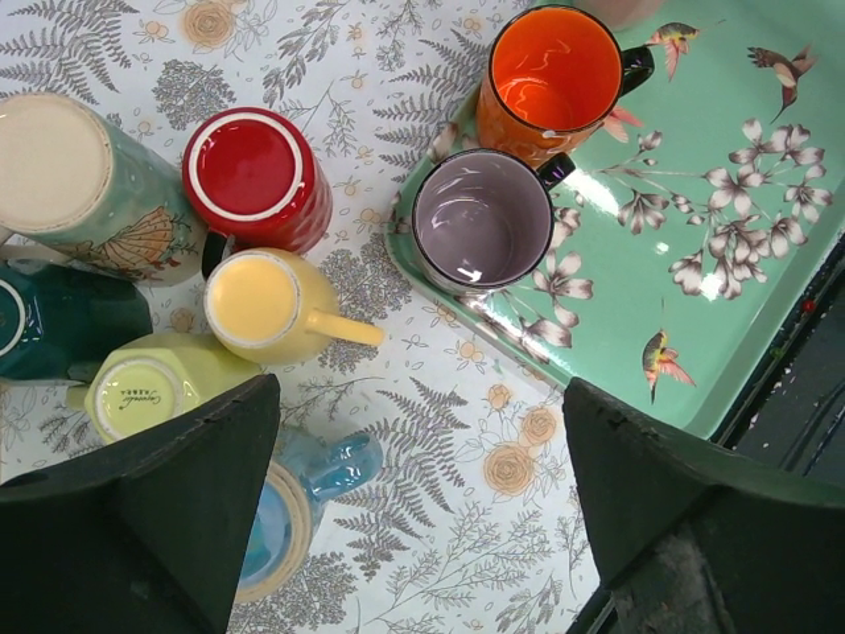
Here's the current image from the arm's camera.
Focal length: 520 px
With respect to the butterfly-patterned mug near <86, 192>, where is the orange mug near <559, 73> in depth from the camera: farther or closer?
Farther.

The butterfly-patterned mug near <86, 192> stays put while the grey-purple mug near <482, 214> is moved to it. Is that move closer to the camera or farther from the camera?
Closer.

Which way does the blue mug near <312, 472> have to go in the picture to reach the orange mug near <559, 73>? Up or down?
Up.

